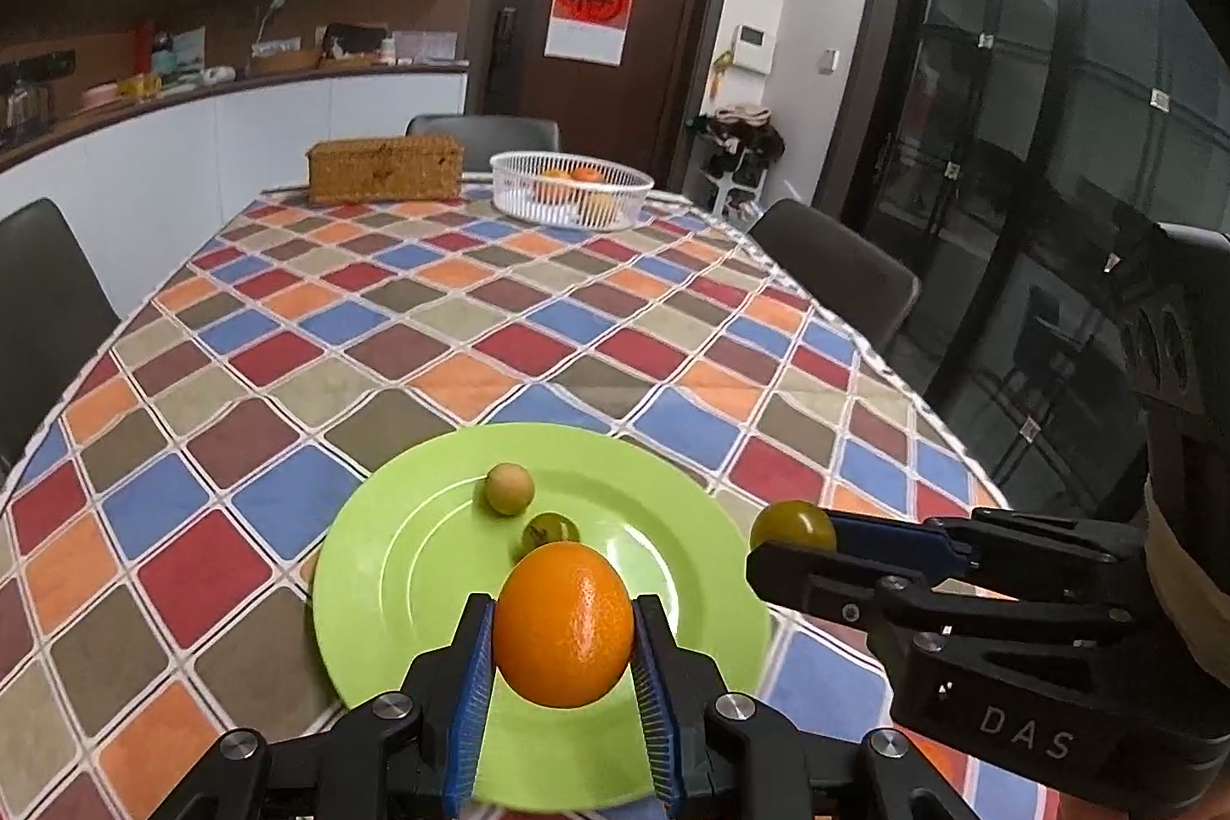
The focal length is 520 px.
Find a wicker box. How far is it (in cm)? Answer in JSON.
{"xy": [372, 169], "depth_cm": 67.9}
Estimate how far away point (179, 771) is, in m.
0.153
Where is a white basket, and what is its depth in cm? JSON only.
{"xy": [566, 203], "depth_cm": 67.0}
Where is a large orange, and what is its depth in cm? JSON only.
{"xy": [561, 618], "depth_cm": 10.6}
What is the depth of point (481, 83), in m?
1.642
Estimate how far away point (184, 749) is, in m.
0.162
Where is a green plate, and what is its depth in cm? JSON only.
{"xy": [414, 541], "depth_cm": 25.7}
